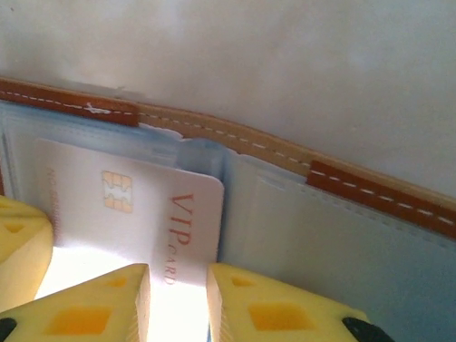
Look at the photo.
To hold on to the pale credit card @ (x=134, y=210) with a single half-width crop, which side should I cut away, right or left?
Right
Where would you grab the pale credit card @ (x=134, y=210), its left or right side, to pull it in toward the middle of the image?
Right
Were the card holder @ (x=373, y=241) exchanged with an item placed at the very middle of the picture, in which direction, right or left, would the item be carried?
Right
To move the card holder @ (x=373, y=241) farther from the frame's centre, would a left or right pan of the camera help?
Left
